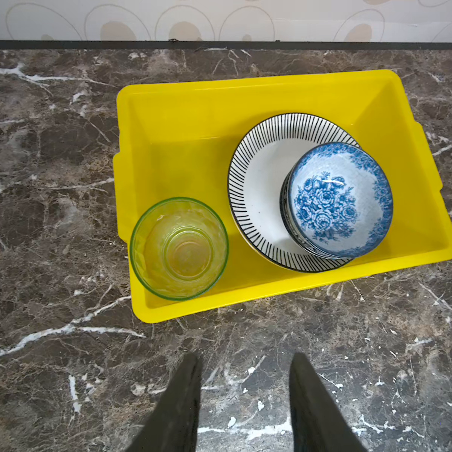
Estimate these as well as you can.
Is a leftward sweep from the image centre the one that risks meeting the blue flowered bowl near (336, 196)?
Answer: no
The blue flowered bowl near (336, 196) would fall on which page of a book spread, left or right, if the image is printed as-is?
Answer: right
